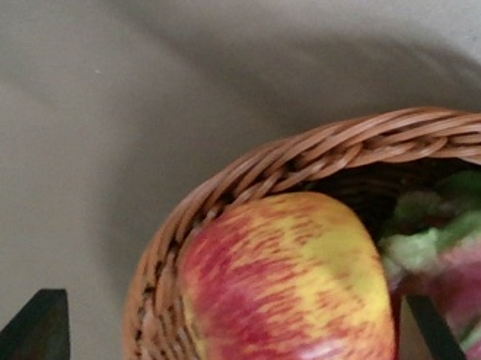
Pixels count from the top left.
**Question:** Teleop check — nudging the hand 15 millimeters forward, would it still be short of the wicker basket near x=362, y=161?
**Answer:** Yes.

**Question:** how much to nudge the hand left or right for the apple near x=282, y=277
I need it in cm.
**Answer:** Just about 1.3 centimeters right.

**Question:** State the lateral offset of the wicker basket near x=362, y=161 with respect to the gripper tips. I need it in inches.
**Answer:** Around 1.6 inches right.

